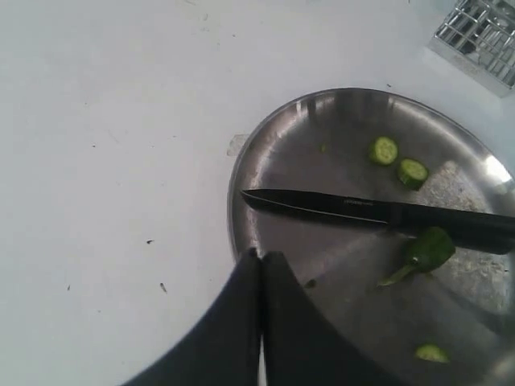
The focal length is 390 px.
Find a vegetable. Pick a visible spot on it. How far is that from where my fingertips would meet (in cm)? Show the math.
Where the fingertips would meet: at (261, 280), depth ≈ 12.0 cm
Vegetable: at (433, 248), depth ≈ 28.3 cm
Ahead = object depth - fingertip depth = 28.3 - 12.0 = 16.3 cm
Right of the fingertips ≈ 12.4 cm
Down from the fingertips ≈ 2.1 cm
Straight-line distance = √(ahead² + right² + down²) = √(16.3² + 12.4² + 2.1²) = 20.6 cm
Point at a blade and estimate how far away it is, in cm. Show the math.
Position in the image: (320, 207)
Edge pixels: (244, 198), (390, 215)
Apparent size = √((390 - 244)² + (215 - 198)²) = 147 px
Actual size ≈ 11.0 cm
Depth = focal length · actual size / apparent size = 390 · 11.0 / 147 = 29.2 cm
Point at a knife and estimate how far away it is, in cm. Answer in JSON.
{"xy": [487, 232], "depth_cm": 29.6}
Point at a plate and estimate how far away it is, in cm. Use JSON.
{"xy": [310, 146], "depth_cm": 33.4}
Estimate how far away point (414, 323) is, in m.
0.276
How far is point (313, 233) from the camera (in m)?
0.299
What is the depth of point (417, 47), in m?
0.441
